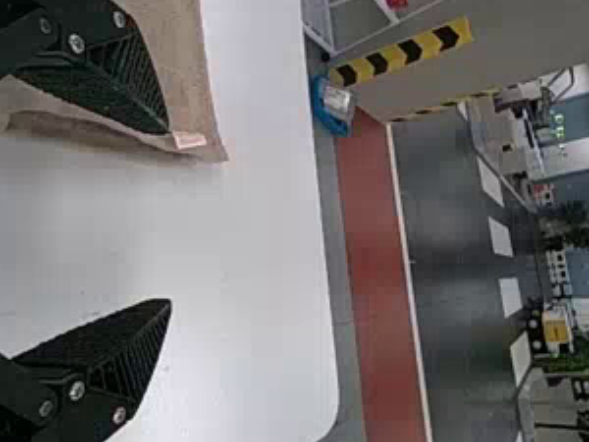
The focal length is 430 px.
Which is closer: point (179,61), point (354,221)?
point (179,61)

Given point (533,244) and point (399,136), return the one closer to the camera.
point (399,136)

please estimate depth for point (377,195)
2.85 meters

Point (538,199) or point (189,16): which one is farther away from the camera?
point (538,199)

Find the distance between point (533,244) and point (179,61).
12.57 meters

